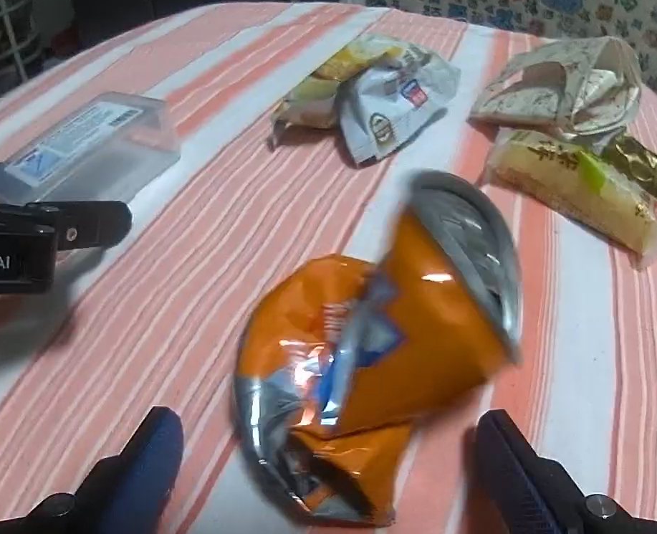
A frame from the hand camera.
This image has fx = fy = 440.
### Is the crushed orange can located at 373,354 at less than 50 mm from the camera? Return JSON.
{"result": false}

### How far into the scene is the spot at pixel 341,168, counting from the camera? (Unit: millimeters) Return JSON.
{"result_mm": 201}

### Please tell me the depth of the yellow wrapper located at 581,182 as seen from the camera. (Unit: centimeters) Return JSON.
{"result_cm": 16.8}

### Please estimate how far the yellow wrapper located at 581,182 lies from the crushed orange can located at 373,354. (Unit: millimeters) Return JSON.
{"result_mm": 134}

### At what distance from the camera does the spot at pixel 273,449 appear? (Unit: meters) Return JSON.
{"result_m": 0.097}

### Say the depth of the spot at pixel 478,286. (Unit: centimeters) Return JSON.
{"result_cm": 9.3}

